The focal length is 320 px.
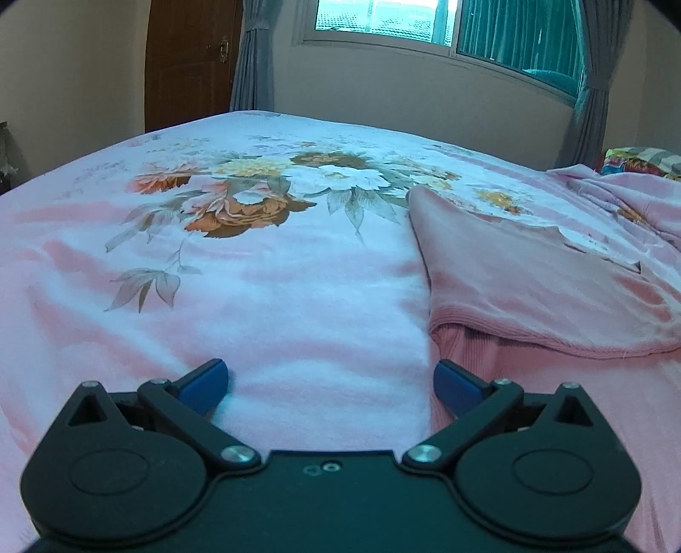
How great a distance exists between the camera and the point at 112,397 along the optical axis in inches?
3.03

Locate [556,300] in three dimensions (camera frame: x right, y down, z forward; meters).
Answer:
(0.168, 0.009, 0.196)

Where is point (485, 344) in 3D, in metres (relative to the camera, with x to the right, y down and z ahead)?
(0.080, 0.030, 0.152)

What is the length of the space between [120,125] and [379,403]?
2.42 metres

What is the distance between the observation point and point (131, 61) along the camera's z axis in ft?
4.61

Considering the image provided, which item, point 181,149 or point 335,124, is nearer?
point 181,149

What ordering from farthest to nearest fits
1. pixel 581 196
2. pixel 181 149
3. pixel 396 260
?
1. pixel 581 196
2. pixel 181 149
3. pixel 396 260

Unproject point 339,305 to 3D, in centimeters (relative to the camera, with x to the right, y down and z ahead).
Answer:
(0.2, 0.9, 17.1)

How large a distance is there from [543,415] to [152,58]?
8.208ft

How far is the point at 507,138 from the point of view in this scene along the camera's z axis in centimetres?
134.4

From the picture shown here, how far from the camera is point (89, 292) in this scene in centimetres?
15.4

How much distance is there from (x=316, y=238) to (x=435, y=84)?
1572 millimetres

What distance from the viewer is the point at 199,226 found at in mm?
233

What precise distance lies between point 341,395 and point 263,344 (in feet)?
0.14

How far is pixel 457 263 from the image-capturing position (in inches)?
8.13

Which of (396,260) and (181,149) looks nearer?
(396,260)

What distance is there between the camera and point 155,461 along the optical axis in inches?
2.01

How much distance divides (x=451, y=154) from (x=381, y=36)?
3.783ft

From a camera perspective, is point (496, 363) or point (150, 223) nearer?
point (496, 363)

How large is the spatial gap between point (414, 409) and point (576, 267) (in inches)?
10.37

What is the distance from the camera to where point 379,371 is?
5.35 inches

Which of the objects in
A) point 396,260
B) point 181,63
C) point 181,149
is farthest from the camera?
point 181,63

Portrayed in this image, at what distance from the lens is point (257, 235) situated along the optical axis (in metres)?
0.23
